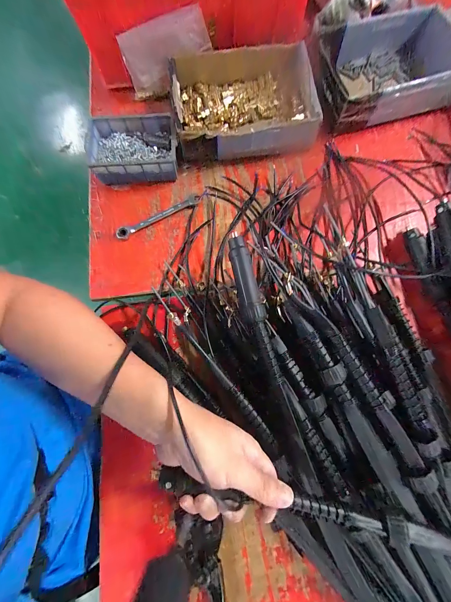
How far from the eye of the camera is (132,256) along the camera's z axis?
41.9 centimetres

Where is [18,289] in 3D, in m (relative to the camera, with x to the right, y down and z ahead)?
(-0.233, -0.013, 0.280)

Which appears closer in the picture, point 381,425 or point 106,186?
point 381,425

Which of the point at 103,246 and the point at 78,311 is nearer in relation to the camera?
the point at 78,311

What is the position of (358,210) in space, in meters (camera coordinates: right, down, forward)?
(0.230, -0.157, 0.432)

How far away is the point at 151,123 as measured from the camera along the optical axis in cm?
42.3

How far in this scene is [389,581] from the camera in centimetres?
28.5

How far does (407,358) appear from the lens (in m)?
0.33

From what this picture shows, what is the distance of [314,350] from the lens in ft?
0.99

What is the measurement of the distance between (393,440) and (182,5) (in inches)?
27.03

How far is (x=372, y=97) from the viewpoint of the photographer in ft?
1.36

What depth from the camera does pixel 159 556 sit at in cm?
30.4

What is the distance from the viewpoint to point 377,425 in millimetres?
282

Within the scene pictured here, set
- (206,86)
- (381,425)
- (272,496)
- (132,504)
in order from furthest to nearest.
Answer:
(206,86) → (132,504) → (381,425) → (272,496)

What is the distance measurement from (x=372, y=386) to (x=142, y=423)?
25.2cm

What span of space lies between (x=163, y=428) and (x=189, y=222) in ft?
1.05

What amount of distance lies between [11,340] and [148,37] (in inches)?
21.13

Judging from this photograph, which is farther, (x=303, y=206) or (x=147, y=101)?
(x=147, y=101)

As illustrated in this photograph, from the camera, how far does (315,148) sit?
454mm

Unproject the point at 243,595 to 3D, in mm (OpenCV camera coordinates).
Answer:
(23, 365, 310)

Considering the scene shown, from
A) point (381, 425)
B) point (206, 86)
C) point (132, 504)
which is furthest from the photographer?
point (206, 86)

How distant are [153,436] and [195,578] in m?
0.21

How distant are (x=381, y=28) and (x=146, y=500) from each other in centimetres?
88.0
